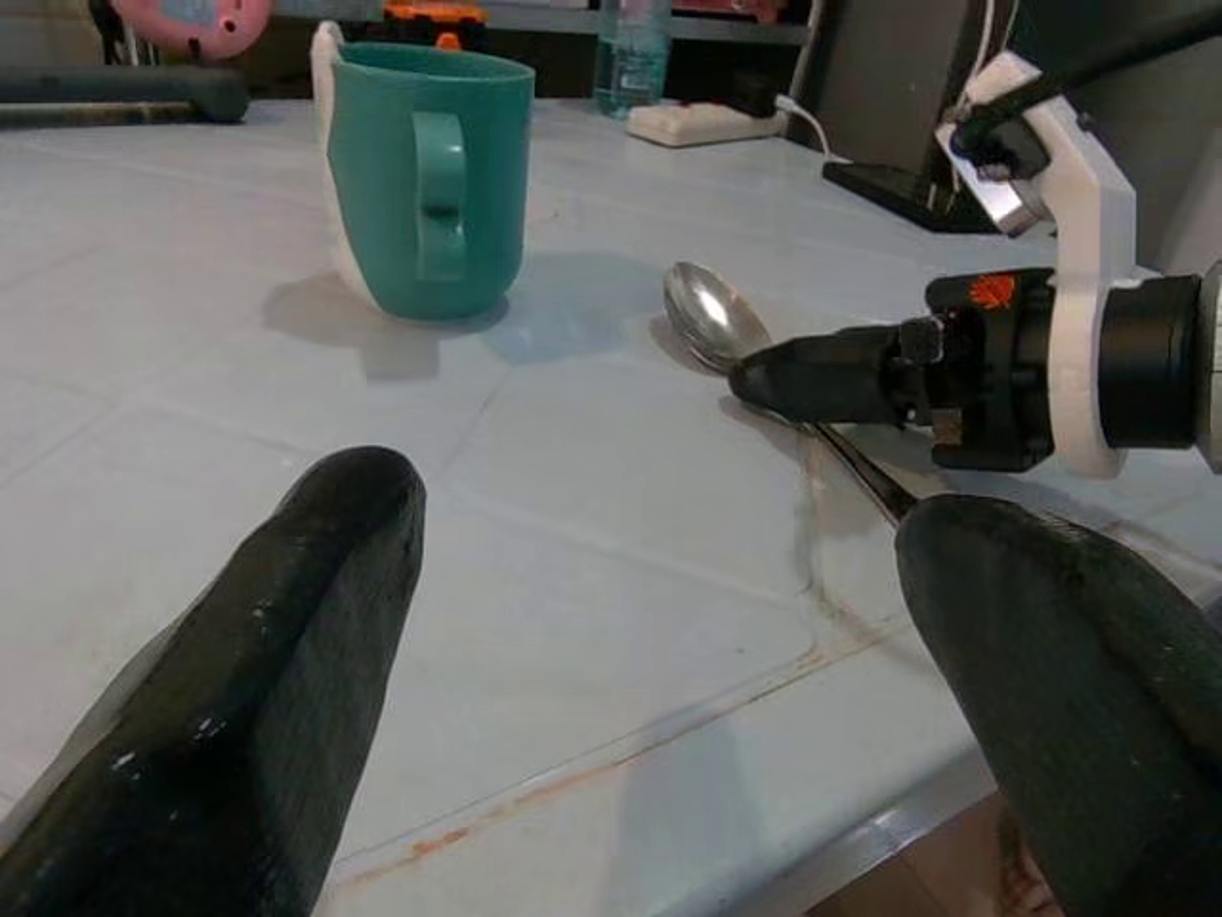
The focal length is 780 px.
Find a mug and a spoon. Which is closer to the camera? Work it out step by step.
Mug: pixel (426, 178), depth ~ 26.1 cm
Spoon: pixel (711, 310), depth ~ 32.0 cm
Comparison: 26.1 < 32.0
Closer: mug
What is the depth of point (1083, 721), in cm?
6.7
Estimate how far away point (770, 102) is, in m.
0.77
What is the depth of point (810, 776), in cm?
16.4
